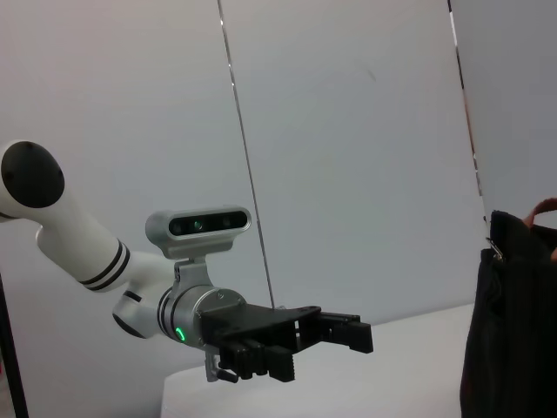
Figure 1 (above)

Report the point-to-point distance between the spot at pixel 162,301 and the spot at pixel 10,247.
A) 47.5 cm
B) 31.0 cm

A

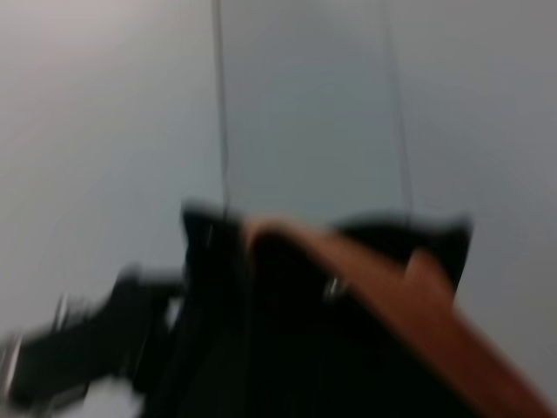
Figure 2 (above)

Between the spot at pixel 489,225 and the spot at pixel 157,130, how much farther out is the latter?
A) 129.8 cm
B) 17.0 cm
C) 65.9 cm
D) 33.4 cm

D

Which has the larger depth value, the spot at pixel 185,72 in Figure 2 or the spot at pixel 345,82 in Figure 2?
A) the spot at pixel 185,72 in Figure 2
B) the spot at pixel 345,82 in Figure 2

A

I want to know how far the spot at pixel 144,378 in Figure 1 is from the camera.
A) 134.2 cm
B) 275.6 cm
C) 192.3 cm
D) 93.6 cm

D

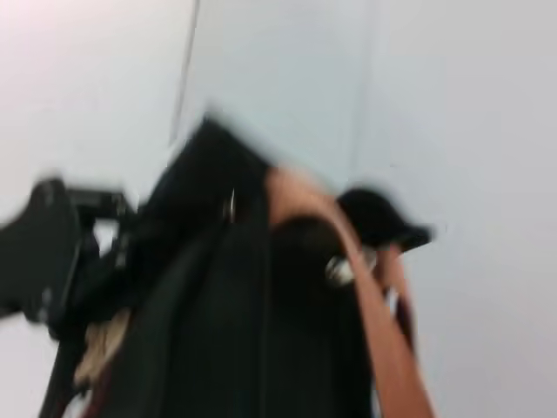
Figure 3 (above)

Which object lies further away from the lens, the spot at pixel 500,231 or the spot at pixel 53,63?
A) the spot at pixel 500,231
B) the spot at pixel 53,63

B

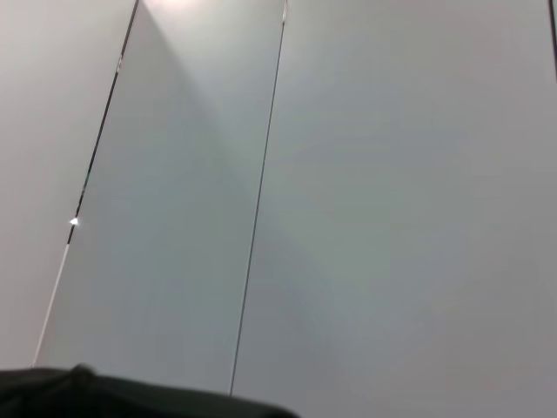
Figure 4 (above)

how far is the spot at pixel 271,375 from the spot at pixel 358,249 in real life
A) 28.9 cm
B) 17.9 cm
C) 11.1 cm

B

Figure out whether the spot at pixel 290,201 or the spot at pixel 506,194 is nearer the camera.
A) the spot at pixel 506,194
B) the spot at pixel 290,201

A

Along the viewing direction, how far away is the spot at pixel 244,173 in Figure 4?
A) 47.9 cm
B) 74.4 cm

B

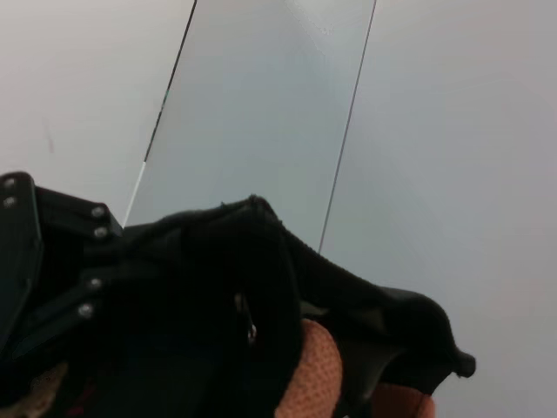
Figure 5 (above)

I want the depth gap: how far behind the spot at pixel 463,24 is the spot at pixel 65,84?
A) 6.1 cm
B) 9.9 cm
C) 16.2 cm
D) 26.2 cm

D

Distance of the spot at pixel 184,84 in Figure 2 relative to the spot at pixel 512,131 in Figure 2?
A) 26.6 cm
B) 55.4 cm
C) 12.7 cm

B

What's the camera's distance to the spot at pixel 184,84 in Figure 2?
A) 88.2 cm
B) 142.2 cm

A

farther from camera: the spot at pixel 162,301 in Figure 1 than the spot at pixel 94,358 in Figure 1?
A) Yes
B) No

B

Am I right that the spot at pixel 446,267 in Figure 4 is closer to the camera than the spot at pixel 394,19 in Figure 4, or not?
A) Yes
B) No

A

